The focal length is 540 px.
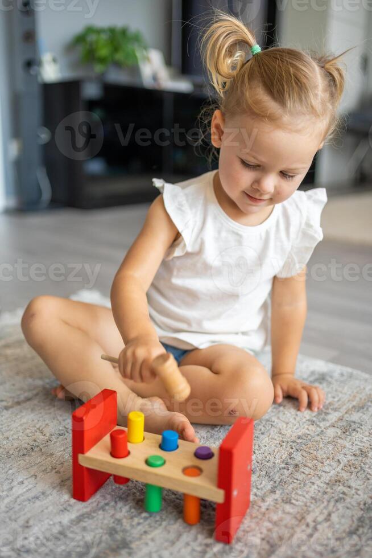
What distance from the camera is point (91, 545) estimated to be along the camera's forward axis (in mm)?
503

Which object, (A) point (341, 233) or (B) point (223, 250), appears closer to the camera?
(B) point (223, 250)

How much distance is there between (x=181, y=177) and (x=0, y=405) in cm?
276

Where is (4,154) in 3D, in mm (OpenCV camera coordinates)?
(-914, -630, 2738)

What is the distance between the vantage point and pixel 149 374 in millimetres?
525

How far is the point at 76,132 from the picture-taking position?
2.74 m

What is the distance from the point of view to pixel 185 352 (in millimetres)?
843

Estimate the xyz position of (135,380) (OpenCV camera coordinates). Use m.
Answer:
(-0.05, 0.10, 0.54)

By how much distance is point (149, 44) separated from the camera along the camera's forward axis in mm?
3303

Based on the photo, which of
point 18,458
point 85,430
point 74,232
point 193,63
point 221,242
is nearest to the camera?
point 85,430

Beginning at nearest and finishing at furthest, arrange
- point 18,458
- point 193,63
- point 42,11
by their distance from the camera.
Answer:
point 18,458
point 42,11
point 193,63

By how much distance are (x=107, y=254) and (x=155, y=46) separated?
2.01 m

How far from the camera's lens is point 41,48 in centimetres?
273

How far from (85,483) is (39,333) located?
0.26 m

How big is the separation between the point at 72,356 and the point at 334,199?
3.28 metres

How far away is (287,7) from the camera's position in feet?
13.4

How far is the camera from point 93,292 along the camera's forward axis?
138 centimetres

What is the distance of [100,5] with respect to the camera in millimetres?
2961

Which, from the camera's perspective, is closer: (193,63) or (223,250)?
(223,250)

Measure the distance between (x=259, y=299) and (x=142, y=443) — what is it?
368 mm

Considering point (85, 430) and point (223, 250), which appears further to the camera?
point (223, 250)

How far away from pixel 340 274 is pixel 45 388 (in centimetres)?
115

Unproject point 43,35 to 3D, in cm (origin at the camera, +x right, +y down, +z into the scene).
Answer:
(-72, -123, 275)
